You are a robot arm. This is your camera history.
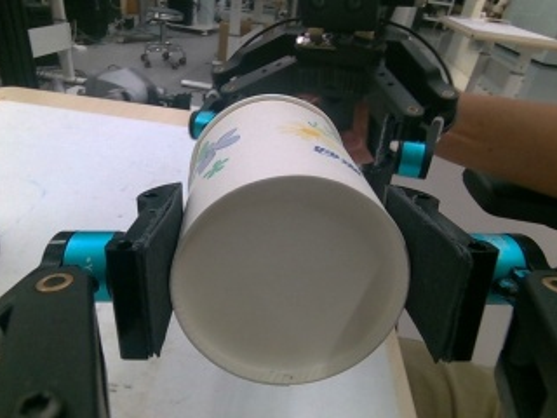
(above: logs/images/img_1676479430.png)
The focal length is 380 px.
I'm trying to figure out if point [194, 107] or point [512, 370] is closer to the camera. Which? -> point [512, 370]
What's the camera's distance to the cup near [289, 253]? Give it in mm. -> 78 millimetres
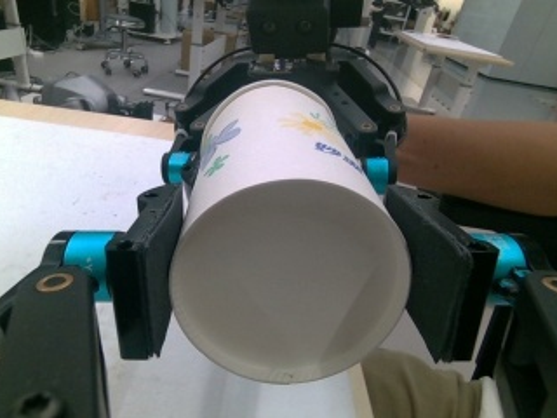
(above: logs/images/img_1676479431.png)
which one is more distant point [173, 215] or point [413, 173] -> point [413, 173]
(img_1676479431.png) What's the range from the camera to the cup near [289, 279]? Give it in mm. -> 81 millimetres
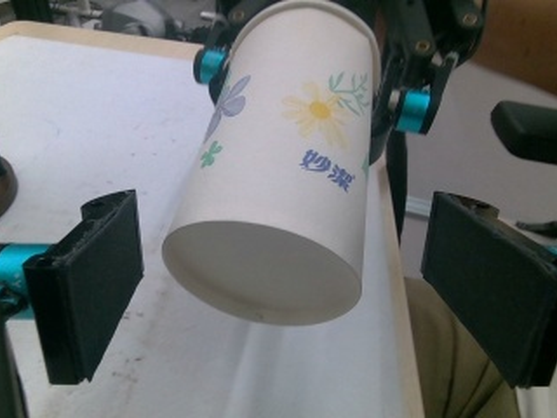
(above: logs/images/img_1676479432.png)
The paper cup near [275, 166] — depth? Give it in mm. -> 101 millimetres
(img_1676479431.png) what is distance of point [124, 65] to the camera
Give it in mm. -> 3169 millimetres
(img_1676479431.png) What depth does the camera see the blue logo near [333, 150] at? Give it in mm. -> 94 millimetres
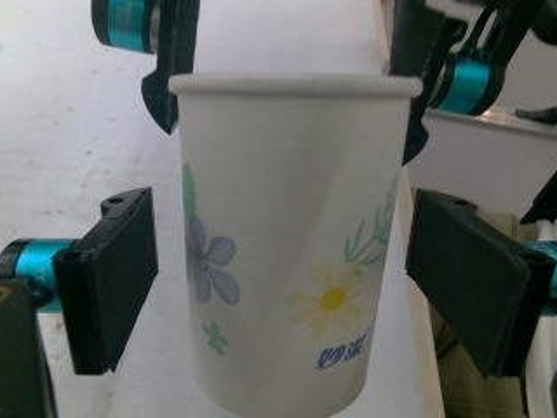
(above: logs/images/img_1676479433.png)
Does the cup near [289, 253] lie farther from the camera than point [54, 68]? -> no
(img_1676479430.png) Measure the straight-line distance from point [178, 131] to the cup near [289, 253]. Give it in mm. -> 462 millimetres
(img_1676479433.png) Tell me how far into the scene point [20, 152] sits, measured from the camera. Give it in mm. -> 229 millimetres
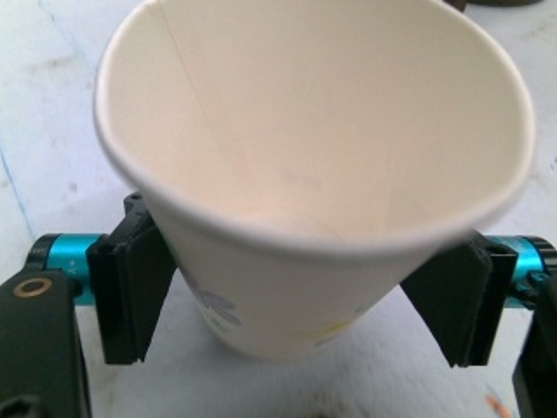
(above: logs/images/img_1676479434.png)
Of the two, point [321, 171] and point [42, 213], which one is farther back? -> point [42, 213]
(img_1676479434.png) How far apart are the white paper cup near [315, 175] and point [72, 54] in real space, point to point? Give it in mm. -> 167 millimetres
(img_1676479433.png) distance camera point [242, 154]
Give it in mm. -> 72 millimetres
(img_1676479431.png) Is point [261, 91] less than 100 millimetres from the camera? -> no
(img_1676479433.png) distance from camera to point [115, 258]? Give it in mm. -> 80 millimetres
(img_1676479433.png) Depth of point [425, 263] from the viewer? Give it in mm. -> 100 millimetres
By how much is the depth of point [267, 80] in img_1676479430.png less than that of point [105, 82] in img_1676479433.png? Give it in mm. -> 68 millimetres
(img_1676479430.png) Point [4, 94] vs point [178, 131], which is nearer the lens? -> point [178, 131]
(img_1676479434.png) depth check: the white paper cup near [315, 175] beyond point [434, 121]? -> yes
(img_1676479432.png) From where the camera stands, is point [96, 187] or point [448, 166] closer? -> point [96, 187]
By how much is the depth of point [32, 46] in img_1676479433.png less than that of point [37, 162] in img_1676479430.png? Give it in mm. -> 99 millimetres
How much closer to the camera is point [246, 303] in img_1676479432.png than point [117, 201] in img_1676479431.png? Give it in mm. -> 236 millimetres
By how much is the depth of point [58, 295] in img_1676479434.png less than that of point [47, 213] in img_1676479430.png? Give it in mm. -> 255 millimetres
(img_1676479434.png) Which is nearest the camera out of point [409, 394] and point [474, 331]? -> point [474, 331]
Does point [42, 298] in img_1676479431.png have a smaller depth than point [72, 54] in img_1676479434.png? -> yes
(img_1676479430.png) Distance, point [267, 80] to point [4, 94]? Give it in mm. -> 595 millimetres
